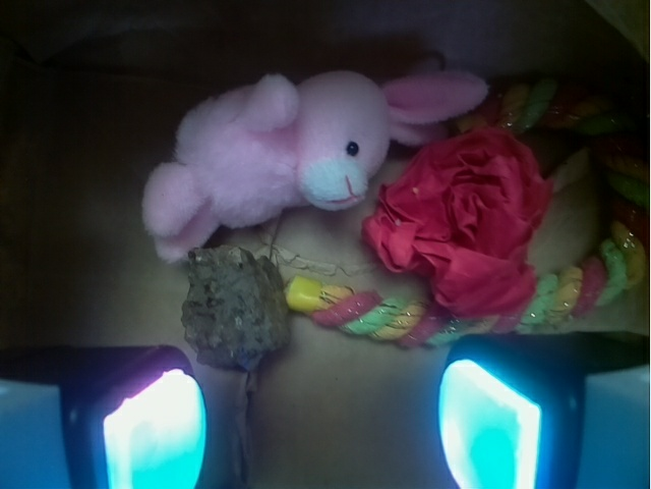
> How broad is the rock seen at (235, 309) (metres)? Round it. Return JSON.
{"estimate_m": 0.03}
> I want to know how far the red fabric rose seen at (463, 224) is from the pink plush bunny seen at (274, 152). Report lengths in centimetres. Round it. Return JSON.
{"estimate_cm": 6}
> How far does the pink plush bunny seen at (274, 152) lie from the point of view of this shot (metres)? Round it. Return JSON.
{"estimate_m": 0.09}
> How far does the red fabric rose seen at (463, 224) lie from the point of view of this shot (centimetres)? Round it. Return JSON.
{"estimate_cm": 10}
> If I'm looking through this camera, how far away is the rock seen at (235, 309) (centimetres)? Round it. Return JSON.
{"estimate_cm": 10}
